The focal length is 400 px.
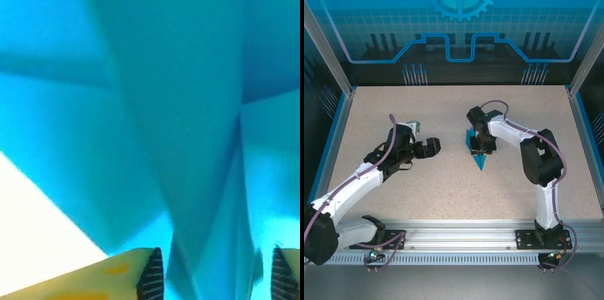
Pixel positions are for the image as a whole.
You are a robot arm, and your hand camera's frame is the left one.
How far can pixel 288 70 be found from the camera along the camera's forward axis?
0.080 m

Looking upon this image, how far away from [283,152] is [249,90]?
0.66 inches

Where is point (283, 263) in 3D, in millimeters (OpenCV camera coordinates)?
(28, 24, 84)

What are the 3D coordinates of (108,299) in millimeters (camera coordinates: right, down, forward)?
(-7, 25, 71)

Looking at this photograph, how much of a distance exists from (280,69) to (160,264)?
0.171 ft

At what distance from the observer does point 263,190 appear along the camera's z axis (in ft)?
0.298

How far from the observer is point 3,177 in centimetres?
12.6

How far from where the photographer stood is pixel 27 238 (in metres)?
0.136

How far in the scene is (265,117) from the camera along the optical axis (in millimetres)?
83

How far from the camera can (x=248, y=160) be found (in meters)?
0.087

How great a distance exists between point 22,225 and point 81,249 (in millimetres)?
20

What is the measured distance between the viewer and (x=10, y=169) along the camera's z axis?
0.124m

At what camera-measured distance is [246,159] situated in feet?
0.286

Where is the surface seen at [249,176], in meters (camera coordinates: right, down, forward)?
(0.022, 0.006, 0.089)

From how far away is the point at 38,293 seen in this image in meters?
0.075
